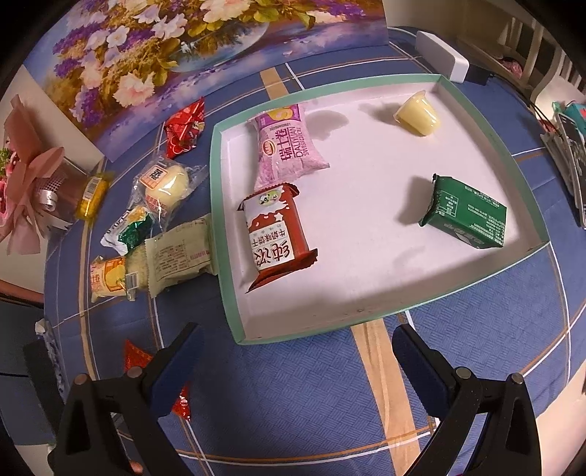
Question: Estimate the camera's range to the silver-and-green wrapper at x=128, y=229.
Answer: 0.203 meters

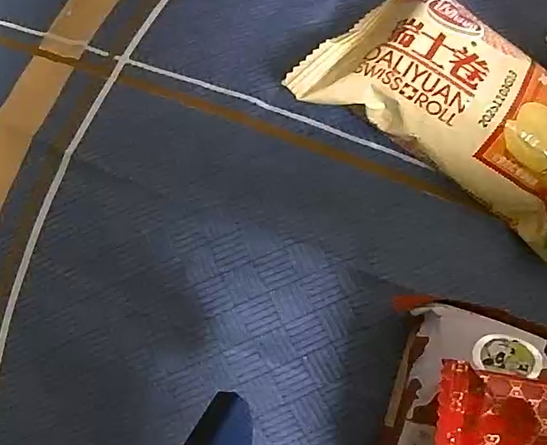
Question: Estimate the camera's range to the surface at x=22, y=142.
Answer: 0.180 meters

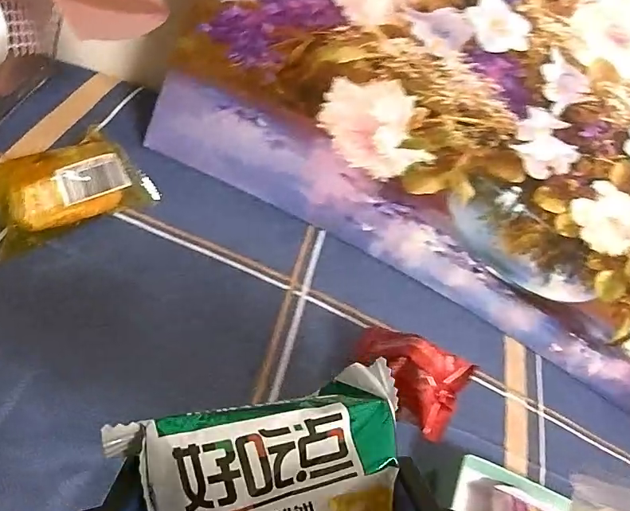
Question: Estimate the camera's range to the flower painting at x=507, y=58.
Answer: 0.297 meters

